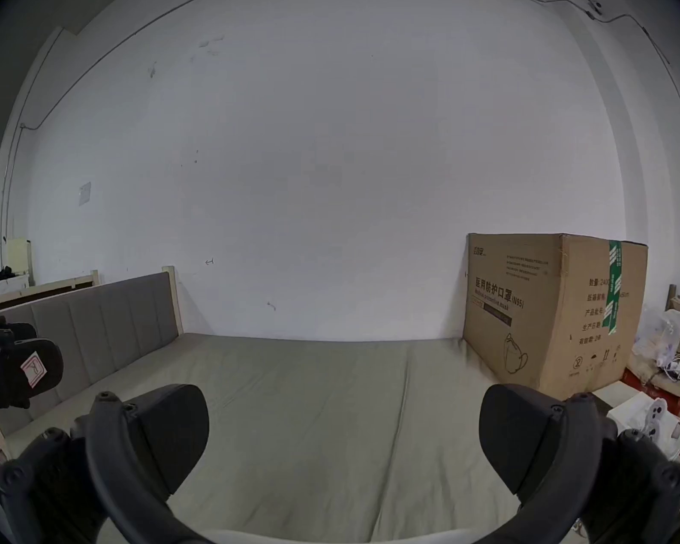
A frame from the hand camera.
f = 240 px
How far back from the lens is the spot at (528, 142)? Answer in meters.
~0.884 m
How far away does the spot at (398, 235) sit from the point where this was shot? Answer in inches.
~41.0 in
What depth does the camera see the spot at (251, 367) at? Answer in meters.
~0.853 m
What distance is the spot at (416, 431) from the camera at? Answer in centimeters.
~50.2 cm
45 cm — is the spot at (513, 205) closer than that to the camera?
no
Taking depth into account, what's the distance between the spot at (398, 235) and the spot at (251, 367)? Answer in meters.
~0.817 m
